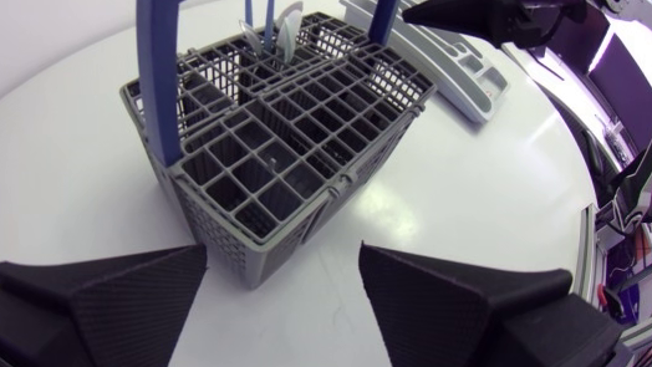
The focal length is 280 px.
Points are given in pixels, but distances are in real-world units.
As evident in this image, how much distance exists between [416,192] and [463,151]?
0.451 feet

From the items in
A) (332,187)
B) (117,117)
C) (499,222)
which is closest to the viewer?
(332,187)

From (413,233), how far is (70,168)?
386 mm

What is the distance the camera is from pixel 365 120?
0.587 feet

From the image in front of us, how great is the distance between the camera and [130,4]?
1.122ft

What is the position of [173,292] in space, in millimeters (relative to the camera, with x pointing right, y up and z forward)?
(-46, -34, 73)

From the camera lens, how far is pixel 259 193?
0.427 ft

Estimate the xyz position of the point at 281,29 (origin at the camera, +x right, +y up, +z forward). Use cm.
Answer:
(-3.0, 11.4, 18.4)

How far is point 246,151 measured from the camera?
14.4 cm

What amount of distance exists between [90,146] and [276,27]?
0.809 ft

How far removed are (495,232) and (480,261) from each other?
0.192 feet

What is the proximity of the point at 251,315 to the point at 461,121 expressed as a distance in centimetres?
42.3

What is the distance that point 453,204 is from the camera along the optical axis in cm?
32.7

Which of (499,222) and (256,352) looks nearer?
(256,352)

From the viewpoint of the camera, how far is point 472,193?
0.347m

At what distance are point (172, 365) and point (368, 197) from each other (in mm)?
247

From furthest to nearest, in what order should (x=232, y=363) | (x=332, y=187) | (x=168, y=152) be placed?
1. (x=232, y=363)
2. (x=332, y=187)
3. (x=168, y=152)

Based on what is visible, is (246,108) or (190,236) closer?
(246,108)

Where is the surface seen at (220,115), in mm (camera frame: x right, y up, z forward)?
(-59, 39, 149)

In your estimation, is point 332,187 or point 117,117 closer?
point 332,187

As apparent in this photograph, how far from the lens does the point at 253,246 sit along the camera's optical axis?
0.118 m

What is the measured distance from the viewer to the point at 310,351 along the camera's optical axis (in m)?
0.202

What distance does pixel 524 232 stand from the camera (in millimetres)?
342
